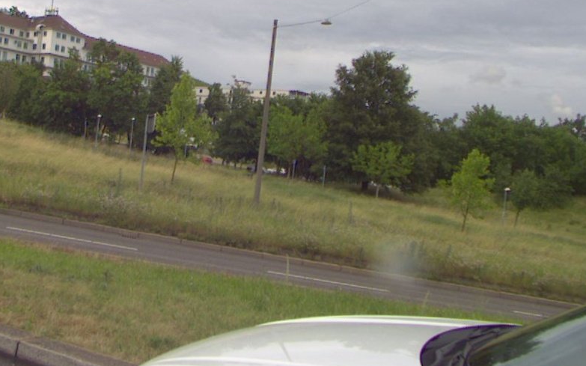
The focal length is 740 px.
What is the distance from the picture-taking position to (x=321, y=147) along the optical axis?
2707 inches

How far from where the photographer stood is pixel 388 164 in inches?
3022

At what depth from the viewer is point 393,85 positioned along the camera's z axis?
258 feet

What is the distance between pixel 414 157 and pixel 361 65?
1065 cm

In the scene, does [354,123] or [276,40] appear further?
[354,123]

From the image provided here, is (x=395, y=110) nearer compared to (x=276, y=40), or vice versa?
(x=276, y=40)

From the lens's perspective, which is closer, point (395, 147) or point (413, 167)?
point (395, 147)

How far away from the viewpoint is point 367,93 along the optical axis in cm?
7704

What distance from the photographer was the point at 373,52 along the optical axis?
3181 inches

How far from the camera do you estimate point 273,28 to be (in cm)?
4303

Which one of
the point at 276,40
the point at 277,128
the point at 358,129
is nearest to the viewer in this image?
the point at 276,40

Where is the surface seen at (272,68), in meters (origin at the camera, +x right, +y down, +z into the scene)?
(-1.18, -6.36, 43.15)

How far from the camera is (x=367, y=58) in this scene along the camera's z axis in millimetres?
79354

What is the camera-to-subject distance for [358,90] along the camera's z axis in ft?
257

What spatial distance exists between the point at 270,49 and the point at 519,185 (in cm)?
3991

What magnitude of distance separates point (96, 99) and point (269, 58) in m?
38.6

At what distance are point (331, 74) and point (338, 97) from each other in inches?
108

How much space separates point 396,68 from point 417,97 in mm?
4182

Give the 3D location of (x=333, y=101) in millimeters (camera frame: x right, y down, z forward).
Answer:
(4071, -8346, 80190)

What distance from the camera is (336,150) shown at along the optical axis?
252 ft

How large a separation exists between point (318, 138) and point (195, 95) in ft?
89.3

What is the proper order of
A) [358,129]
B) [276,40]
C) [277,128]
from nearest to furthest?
[276,40] → [277,128] → [358,129]

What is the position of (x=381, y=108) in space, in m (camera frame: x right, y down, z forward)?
(8.72, -7.29, 78.07)
